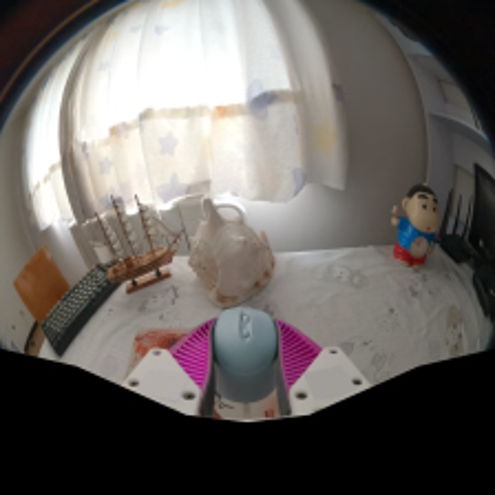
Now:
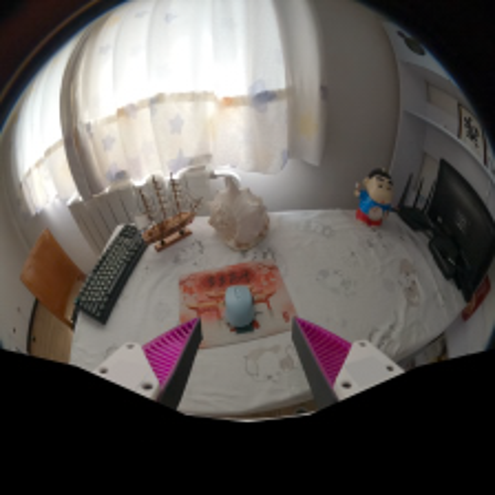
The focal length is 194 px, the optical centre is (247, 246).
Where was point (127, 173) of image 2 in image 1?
[122, 199]
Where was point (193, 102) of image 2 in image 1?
[188, 119]
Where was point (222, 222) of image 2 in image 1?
[199, 264]
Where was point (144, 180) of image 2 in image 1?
[135, 208]
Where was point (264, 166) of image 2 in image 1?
[271, 192]
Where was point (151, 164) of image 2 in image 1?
[145, 191]
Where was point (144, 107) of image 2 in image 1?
[137, 126]
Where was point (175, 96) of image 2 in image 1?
[167, 111]
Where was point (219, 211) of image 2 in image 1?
[197, 249]
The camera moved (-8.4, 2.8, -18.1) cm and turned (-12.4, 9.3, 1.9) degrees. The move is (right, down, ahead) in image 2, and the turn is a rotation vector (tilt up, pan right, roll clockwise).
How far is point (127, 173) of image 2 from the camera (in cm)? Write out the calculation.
Match in image 1: (122, 199)
Lens distortion: too large to triangulate
Estimated depth ≈ 69.4 cm
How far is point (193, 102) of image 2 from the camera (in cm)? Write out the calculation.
Match in image 1: (188, 119)
Lens distortion: too large to triangulate
Estimated depth ≈ 56.5 cm
